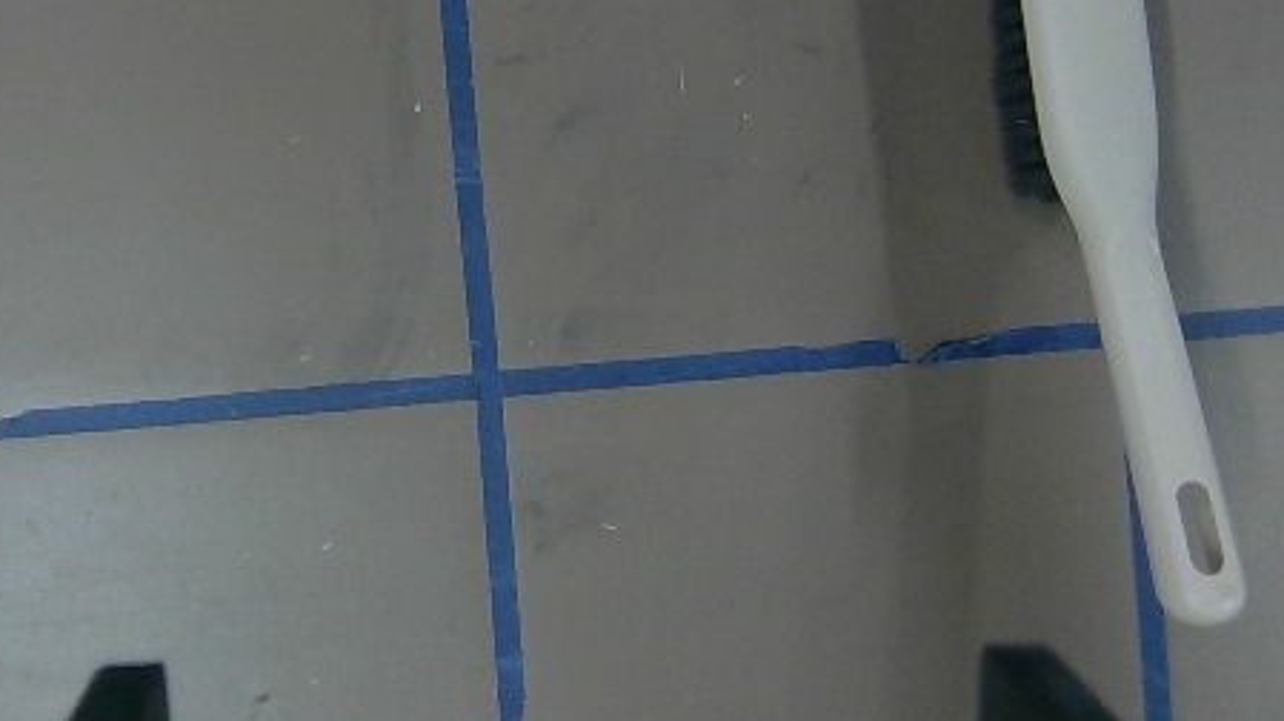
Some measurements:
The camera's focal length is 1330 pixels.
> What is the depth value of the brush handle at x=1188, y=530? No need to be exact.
Roughly 0.42 meters
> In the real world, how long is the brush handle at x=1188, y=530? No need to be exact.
Roughly 0.12 meters
